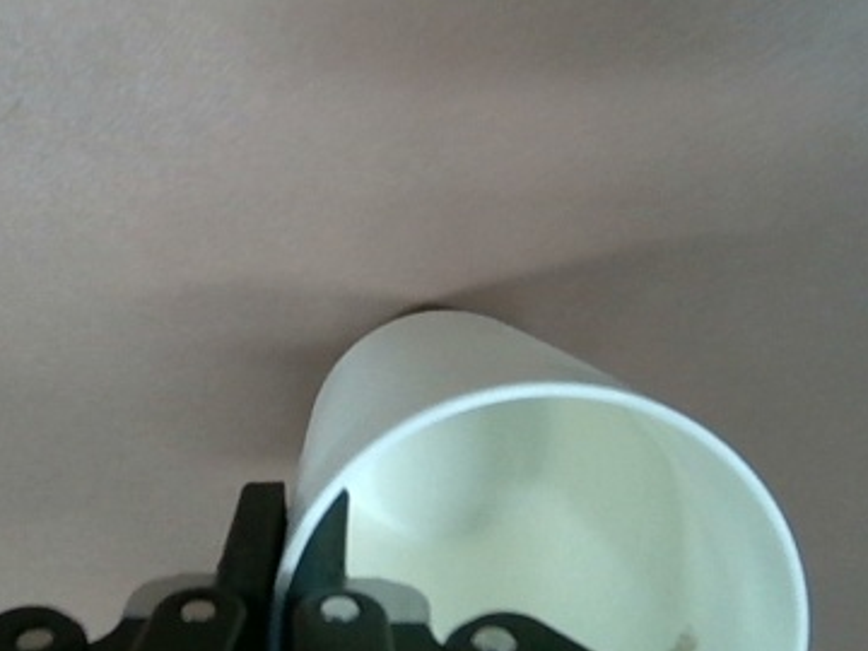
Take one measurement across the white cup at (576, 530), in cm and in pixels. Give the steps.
Real size ~ 7.6 cm
Edges: (289, 528), (790, 533)
Apparent size = sqrt((790 - 289)**2 + (533 - 528)**2) = 501 px
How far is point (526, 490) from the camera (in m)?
0.213
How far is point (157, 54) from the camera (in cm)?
20.2
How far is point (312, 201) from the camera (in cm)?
20.6
